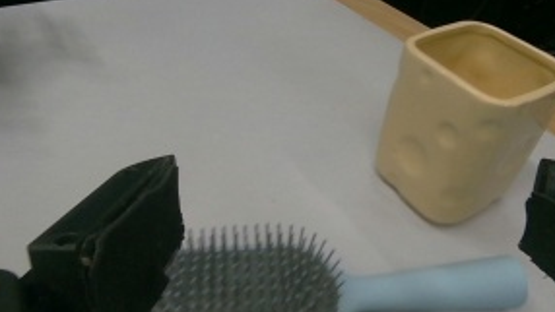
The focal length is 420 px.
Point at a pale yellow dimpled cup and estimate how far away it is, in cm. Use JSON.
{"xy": [472, 142], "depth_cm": 24.1}
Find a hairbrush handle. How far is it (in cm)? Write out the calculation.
Position in the image: (472, 285)
Endpoints: (433, 268), (435, 308)
Apparent span = sqrt((435 - 433)^2 + (308 - 268)^2) = 40 px
True span: about 2.3 cm
Distance = focal length * true span / apparent span = 420 * 2.3 / 40 = 24.1 cm
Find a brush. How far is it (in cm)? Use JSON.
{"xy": [257, 307], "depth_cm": 21.6}
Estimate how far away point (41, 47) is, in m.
0.421
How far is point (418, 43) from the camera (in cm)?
26.8
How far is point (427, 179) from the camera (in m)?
0.278
